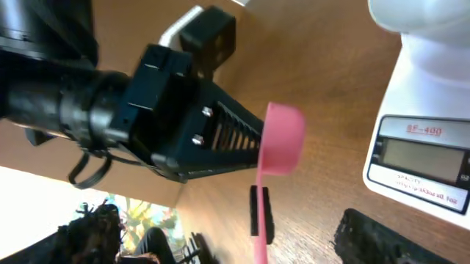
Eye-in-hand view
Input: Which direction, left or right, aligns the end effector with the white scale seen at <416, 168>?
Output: I'm going with right.
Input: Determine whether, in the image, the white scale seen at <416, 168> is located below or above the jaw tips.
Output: The white scale seen at <416, 168> appears above the jaw tips in the image.
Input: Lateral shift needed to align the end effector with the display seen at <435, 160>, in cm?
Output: Probably 13.4 centimeters right.
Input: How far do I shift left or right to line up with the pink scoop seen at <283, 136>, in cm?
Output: Looks like 2.8 centimeters right.
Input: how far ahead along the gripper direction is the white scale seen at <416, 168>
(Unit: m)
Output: Approx. 0.070 meters.
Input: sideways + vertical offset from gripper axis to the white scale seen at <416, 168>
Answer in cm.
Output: Move the gripper 12.9 centimeters right and 2.1 centimeters down.
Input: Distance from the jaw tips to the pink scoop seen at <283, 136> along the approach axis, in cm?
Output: It's 5.2 centimeters.
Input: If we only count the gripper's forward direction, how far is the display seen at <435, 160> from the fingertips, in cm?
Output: 6.3 centimeters.
